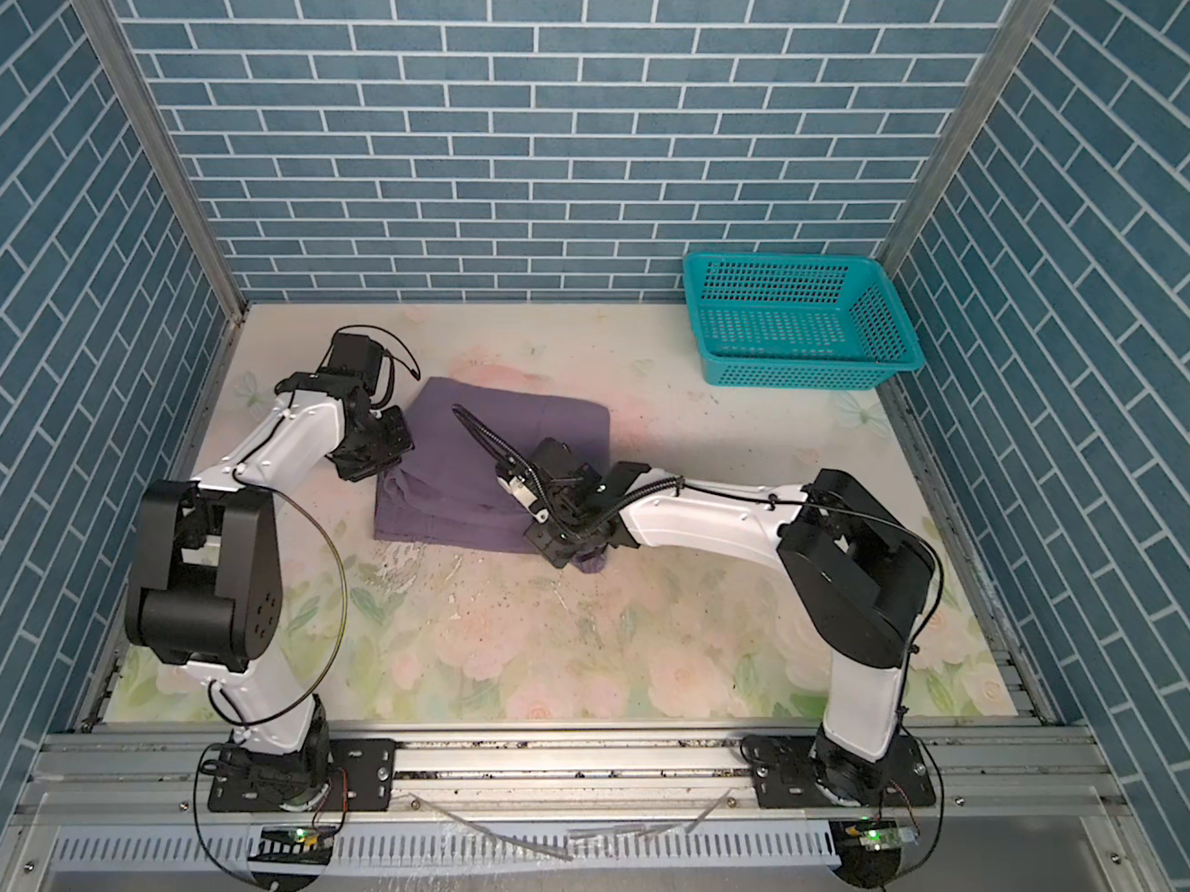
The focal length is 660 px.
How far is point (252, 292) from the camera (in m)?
1.253
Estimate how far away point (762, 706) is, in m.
0.804
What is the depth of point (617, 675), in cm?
82.5
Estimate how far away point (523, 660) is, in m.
0.837
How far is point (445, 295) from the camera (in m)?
1.270
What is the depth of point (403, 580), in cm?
90.0
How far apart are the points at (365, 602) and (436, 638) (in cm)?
11.0
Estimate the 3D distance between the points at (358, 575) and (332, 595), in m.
0.041
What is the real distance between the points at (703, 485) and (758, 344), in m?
0.650
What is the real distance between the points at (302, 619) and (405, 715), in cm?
18.8
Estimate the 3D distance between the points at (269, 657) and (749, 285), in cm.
98.1
